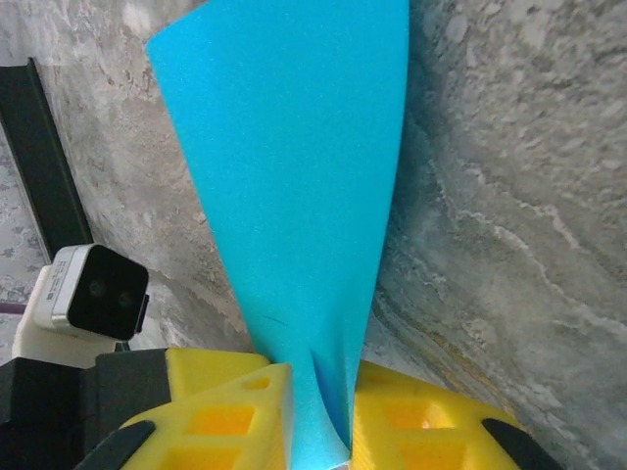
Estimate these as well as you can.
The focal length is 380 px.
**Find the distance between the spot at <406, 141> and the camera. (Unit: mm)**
Close to 80 mm.

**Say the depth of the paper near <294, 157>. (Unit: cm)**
Close to 9.1 cm.

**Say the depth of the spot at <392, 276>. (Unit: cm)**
I'd say 9.4 cm.

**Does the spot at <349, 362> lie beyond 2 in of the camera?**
Yes

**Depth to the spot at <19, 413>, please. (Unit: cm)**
13.2 cm or so.

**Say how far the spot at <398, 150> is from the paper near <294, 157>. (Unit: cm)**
2.5 cm

